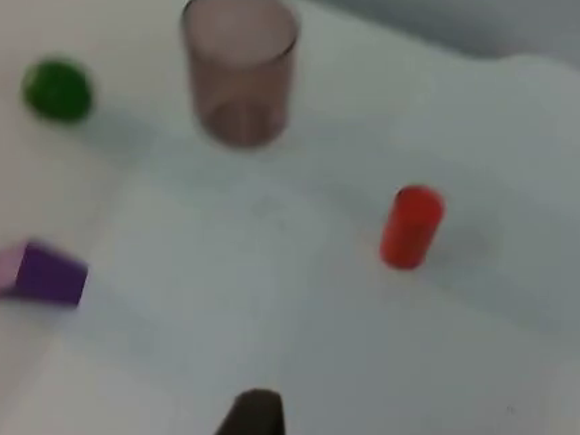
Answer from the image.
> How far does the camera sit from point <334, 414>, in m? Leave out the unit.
0.447
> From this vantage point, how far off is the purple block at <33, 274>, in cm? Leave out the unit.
45.6
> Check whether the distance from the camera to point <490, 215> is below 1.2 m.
Yes
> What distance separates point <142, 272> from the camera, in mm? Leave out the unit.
479
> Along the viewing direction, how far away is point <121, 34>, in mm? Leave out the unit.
569
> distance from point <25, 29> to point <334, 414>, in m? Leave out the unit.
0.329
